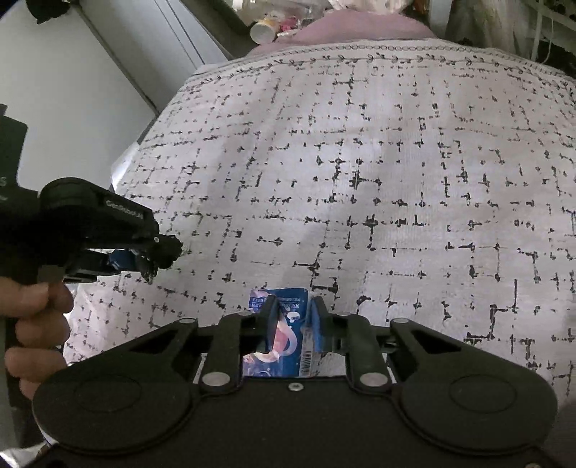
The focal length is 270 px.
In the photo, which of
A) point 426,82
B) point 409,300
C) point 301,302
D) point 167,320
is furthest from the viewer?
point 426,82

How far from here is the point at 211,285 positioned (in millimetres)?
233

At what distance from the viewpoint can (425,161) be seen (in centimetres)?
21.4

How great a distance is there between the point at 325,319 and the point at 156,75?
4.726 ft

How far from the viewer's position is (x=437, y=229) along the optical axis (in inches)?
7.22

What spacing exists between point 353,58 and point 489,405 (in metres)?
0.393

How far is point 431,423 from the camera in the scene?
0.038 metres

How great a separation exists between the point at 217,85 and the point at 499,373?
0.471 m

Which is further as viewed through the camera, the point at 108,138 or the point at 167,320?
the point at 108,138

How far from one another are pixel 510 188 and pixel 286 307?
7.99 inches

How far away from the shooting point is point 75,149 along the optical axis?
2.877ft

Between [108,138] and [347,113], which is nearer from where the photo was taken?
[347,113]

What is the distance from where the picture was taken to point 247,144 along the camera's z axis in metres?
0.293

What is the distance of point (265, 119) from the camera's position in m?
0.302

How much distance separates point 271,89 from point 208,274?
0.253 meters

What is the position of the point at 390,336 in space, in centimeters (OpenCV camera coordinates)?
(3.1, 3.3, 8.1)

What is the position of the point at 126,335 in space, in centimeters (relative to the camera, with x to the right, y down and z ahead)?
(-18.7, 10.9, 24.0)

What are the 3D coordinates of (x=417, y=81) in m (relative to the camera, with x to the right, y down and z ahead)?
(0.145, -0.187, 0.260)

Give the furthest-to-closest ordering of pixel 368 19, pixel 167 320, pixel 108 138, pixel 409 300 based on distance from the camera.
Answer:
1. pixel 108 138
2. pixel 368 19
3. pixel 167 320
4. pixel 409 300

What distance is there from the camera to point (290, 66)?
33.3cm

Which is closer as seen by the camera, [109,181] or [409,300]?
[409,300]

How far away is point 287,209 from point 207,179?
0.373ft

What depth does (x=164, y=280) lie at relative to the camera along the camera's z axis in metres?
0.252
